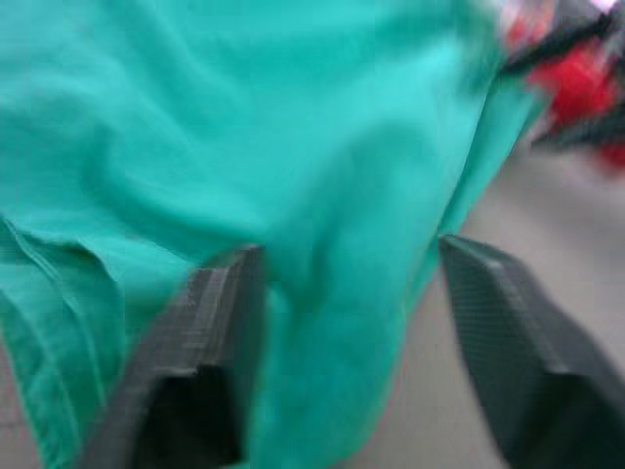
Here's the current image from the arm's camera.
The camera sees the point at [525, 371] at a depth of 2.4 inches.
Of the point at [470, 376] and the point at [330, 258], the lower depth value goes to the point at [470, 376].
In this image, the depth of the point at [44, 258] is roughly 3.8 inches.
